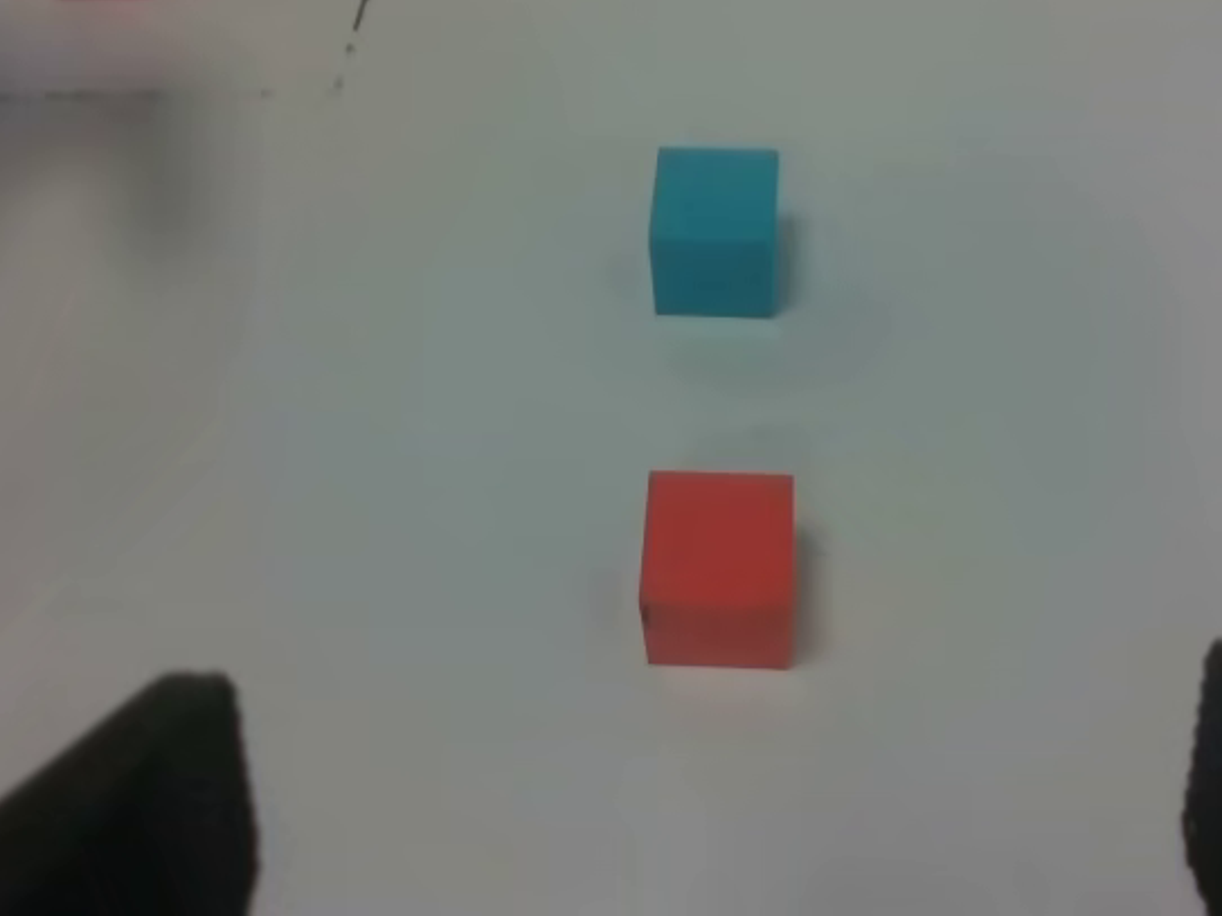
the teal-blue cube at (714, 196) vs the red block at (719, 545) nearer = red block
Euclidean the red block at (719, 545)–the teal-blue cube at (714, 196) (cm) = 13
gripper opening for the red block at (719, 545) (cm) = 4
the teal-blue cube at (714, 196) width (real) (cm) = 4
